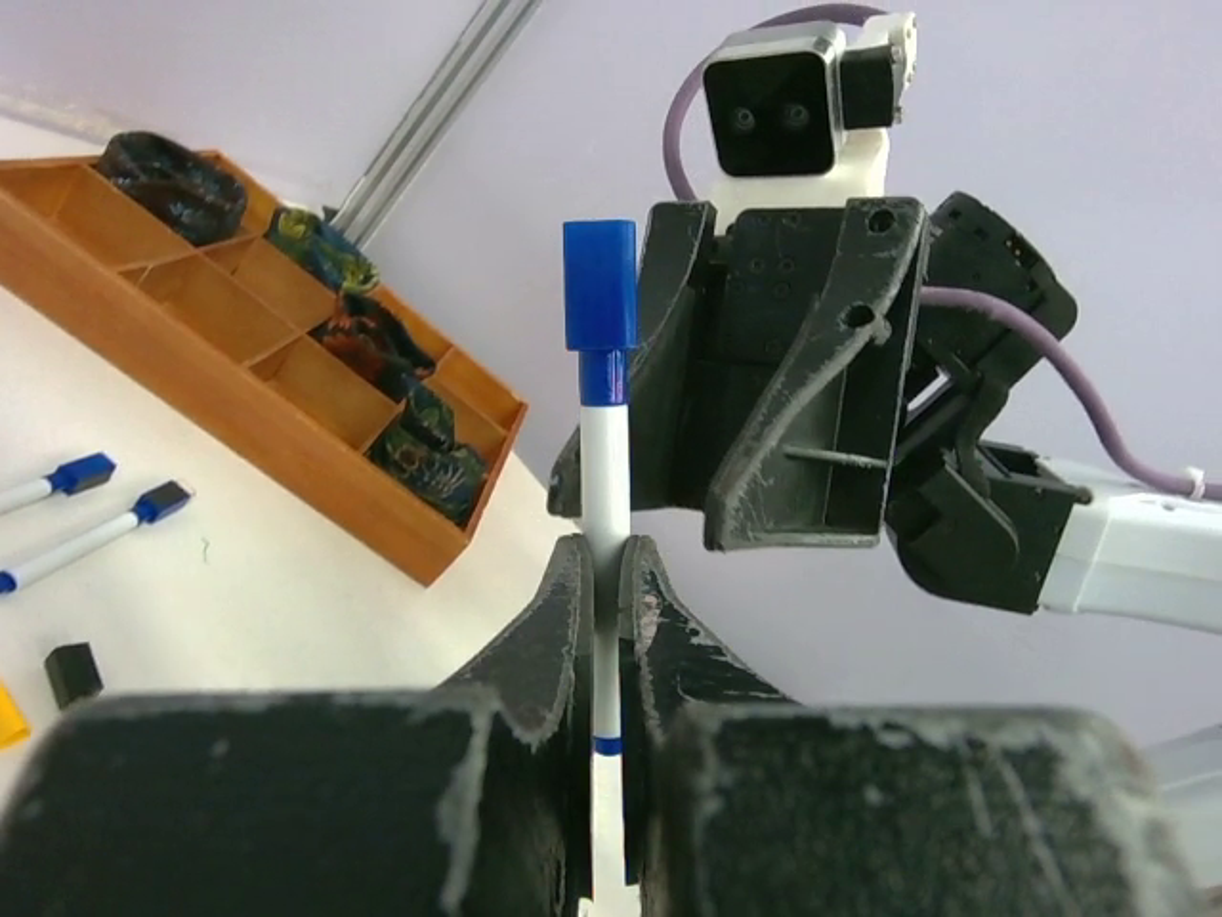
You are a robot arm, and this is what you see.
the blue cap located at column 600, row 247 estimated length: 1.2 inches
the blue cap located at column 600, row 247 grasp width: 0.5 inches
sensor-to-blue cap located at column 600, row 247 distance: 5.0 inches
